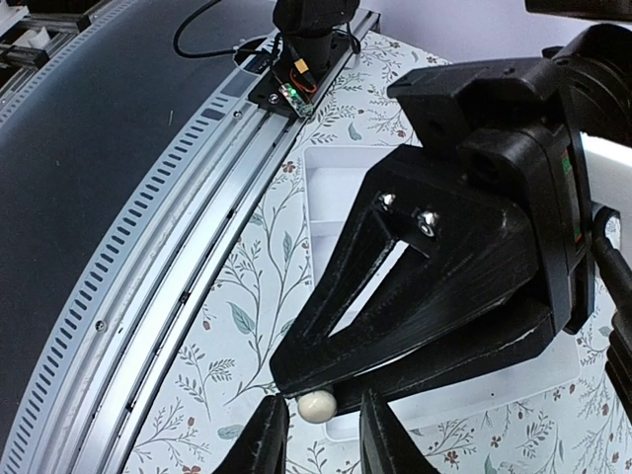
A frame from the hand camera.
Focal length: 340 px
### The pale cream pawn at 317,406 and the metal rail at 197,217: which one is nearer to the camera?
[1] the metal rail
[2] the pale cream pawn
[2]

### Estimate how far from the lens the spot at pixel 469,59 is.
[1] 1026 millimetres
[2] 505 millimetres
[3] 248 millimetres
[2]

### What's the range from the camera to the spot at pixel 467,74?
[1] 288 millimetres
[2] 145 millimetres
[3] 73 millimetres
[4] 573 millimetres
[3]

